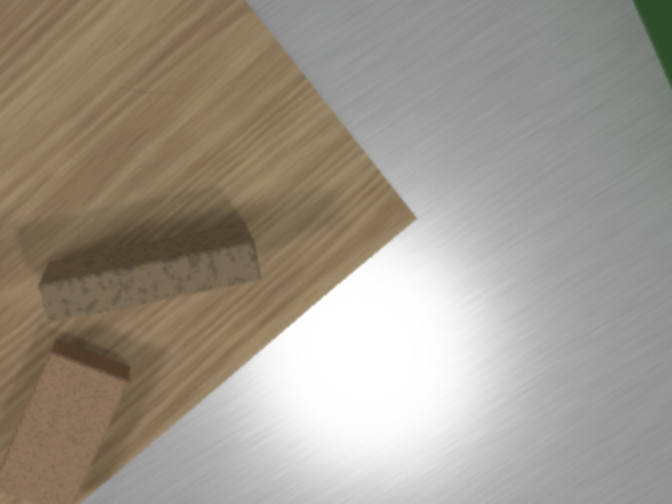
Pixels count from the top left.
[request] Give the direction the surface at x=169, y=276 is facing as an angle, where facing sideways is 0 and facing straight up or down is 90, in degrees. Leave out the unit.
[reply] 90
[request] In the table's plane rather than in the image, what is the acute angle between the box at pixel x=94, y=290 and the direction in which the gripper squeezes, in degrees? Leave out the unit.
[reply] 11
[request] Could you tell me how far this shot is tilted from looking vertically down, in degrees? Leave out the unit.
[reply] 16
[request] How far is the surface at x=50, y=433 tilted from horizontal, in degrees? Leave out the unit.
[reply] 0
